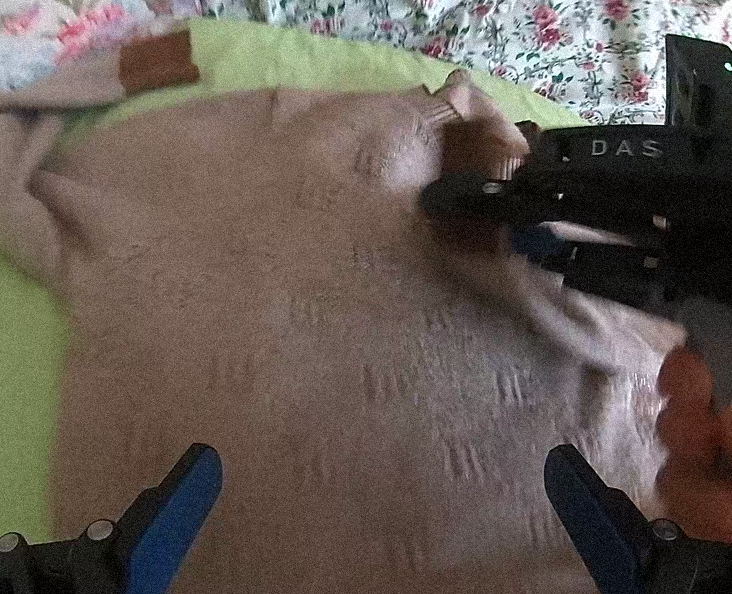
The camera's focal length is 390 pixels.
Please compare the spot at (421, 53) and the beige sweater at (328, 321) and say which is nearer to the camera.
the beige sweater at (328, 321)
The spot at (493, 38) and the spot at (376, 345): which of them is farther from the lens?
the spot at (493, 38)
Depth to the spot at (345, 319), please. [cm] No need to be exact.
~18 centimeters
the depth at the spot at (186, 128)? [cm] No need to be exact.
~23 centimeters
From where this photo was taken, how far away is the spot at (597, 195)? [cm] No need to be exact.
~10 centimeters
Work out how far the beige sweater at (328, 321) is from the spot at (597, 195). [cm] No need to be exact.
~12 centimeters
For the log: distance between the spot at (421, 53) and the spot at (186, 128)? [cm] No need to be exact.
~29 centimeters
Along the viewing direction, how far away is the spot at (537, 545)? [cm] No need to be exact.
~13 centimeters
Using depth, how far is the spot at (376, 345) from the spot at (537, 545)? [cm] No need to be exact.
~12 centimeters
